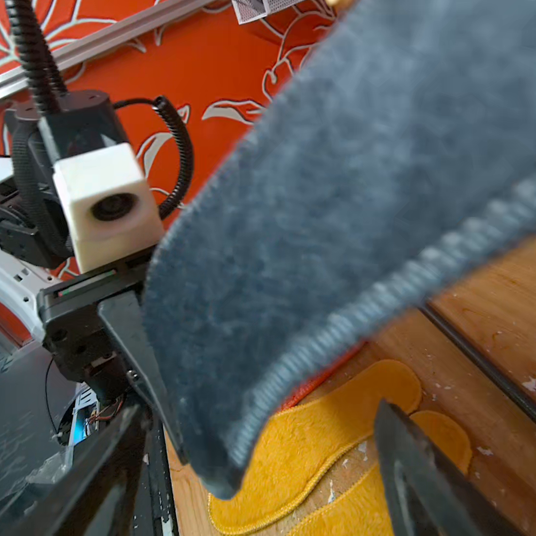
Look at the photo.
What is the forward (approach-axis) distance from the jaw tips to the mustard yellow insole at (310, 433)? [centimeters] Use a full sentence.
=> The fingertips would draw level with the mustard yellow insole at (310, 433) after a forward move of 15.3 centimeters.
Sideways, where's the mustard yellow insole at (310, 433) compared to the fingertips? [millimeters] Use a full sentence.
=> Lining my fingers up with the mustard yellow insole at (310, 433) takes a sideways move of 50 millimeters to the right.
